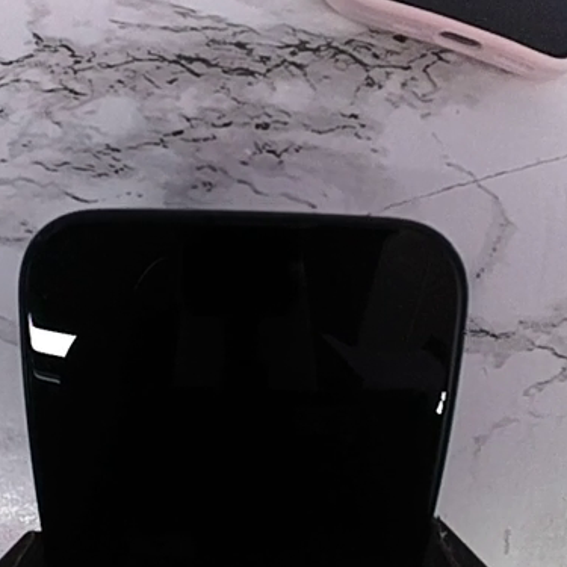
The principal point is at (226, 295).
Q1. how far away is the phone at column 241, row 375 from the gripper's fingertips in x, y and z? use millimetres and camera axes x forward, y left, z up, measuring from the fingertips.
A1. -14, -1, 40

